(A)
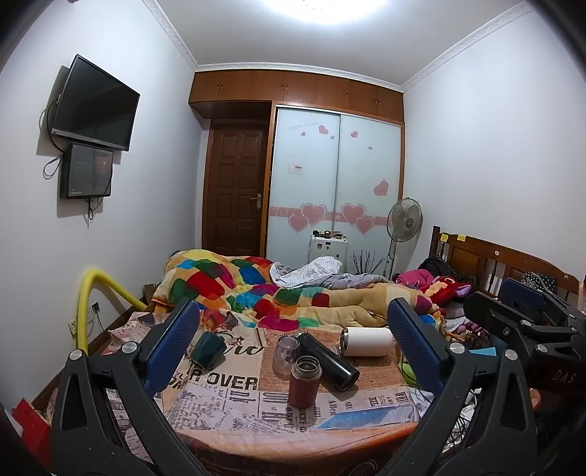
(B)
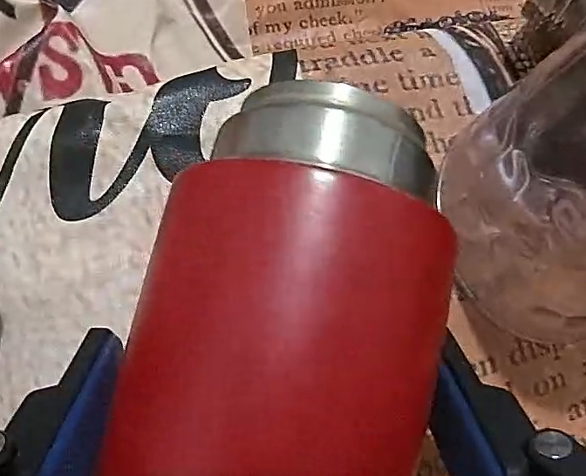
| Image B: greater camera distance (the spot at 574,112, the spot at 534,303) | The spot at 534,303. |
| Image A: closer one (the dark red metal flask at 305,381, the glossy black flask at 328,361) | The dark red metal flask. |
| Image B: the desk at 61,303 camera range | 0.13m. |
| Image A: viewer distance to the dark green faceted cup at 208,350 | 0.47m. |
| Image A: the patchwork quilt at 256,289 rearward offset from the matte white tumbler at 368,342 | 0.60m. |
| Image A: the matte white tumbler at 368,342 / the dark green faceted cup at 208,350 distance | 0.41m. |
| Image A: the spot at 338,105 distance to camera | 2.19m. |
